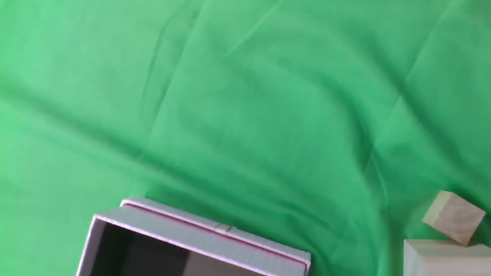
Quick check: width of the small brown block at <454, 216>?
3.9 cm
